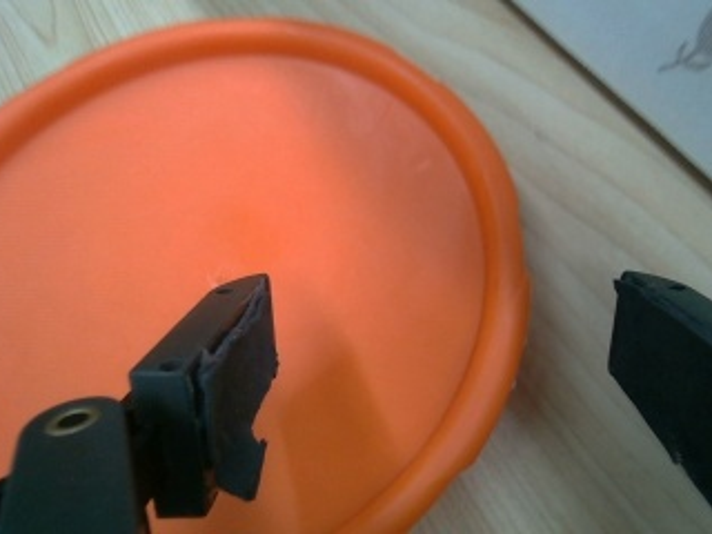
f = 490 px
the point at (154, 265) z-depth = 5.3 inches
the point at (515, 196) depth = 4.7 inches
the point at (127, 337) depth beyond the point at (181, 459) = 1.9 inches
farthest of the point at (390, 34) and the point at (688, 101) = the point at (390, 34)
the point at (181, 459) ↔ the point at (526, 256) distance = 3.6 inches
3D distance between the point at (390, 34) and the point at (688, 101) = 3.7 inches
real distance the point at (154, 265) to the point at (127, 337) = 1.0 inches
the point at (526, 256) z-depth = 4.8 inches
